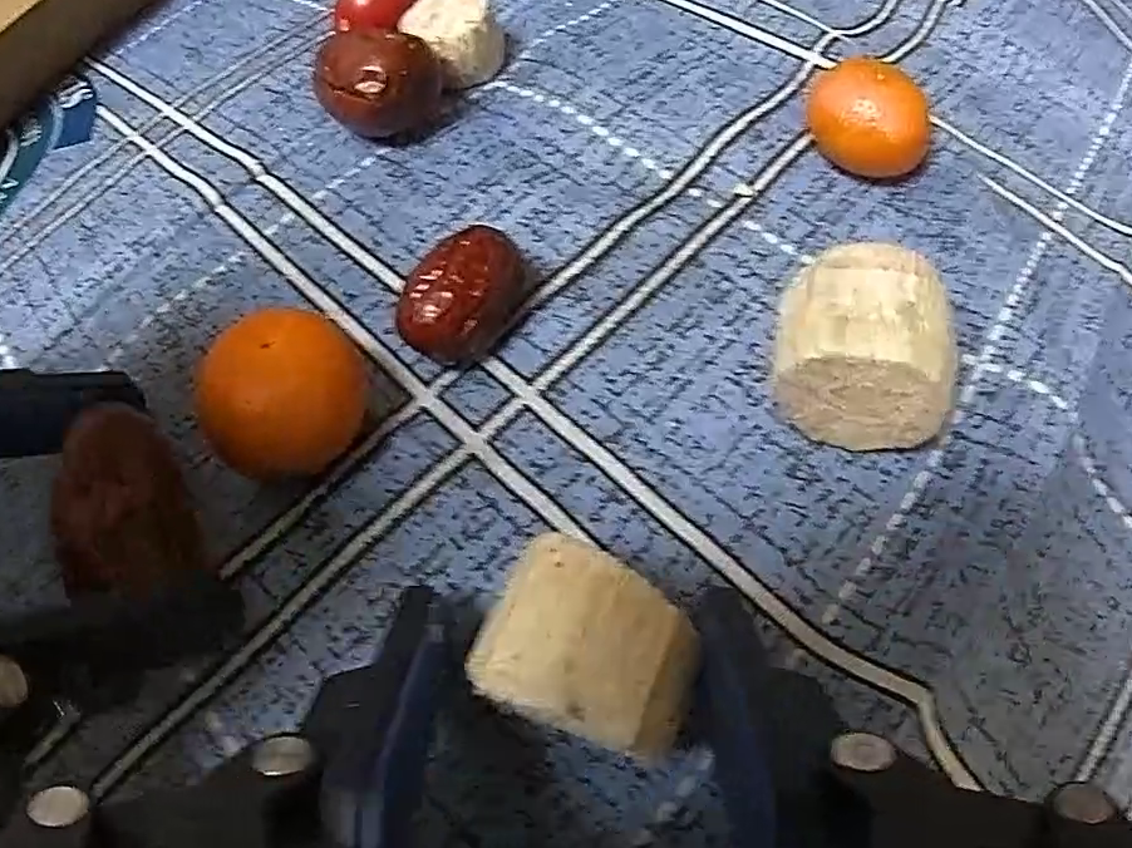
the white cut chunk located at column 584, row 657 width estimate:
0.03 metres
